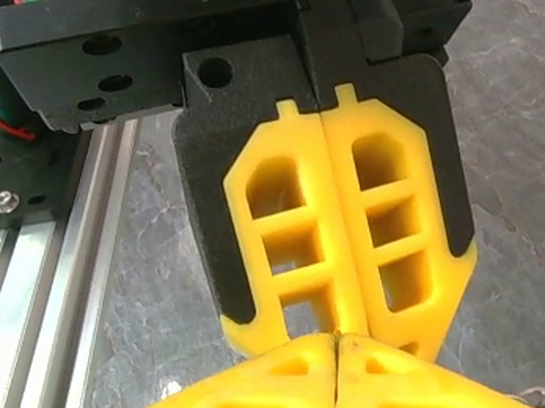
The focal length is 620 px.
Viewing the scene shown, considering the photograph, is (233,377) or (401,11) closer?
(233,377)

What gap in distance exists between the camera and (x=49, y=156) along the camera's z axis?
1.310 ft

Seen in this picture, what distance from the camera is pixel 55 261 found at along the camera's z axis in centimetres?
36.5

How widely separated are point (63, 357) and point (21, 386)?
0.022 m

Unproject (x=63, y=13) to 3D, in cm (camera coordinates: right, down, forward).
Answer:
(-3.7, -3.4, 10.9)

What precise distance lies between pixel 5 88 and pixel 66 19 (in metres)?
0.303

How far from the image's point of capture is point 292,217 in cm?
11.2

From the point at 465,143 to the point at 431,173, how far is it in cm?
24.1

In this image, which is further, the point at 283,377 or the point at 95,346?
the point at 95,346

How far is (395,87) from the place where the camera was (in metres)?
0.115

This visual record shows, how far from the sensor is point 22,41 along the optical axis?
107 mm

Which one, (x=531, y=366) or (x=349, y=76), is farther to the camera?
(x=531, y=366)

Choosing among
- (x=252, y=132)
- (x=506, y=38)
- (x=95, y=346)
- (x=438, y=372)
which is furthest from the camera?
(x=506, y=38)

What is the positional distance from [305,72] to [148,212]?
0.264 m

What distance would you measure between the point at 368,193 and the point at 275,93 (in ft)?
0.084

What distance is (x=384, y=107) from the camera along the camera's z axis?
0.114 metres

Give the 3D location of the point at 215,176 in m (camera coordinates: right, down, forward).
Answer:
(-0.010, -0.005, 0.110)

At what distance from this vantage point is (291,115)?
113mm

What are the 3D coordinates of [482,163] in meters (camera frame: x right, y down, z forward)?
(0.117, -0.022, 0.330)

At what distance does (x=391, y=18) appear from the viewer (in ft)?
0.377

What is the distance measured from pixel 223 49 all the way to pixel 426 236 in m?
0.052

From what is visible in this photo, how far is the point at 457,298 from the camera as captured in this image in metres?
0.119

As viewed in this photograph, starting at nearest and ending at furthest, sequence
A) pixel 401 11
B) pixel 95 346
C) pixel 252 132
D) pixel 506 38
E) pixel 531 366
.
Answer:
pixel 252 132
pixel 401 11
pixel 531 366
pixel 95 346
pixel 506 38
